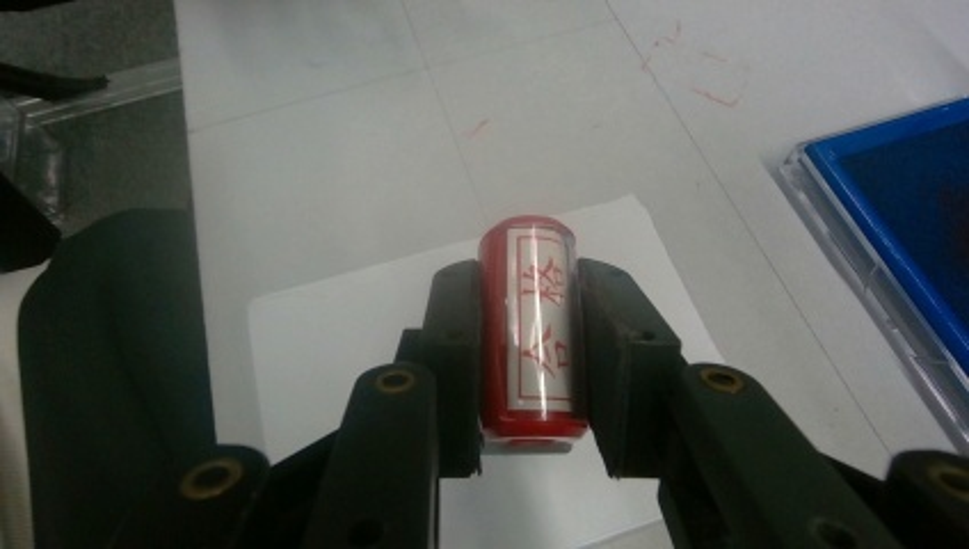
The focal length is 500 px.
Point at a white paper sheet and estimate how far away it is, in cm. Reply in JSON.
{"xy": [542, 499], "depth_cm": 14.8}
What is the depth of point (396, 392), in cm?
6.8
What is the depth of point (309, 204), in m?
0.194
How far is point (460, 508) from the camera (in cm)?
14.8
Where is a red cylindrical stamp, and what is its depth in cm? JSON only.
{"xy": [533, 415], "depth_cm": 8.4}
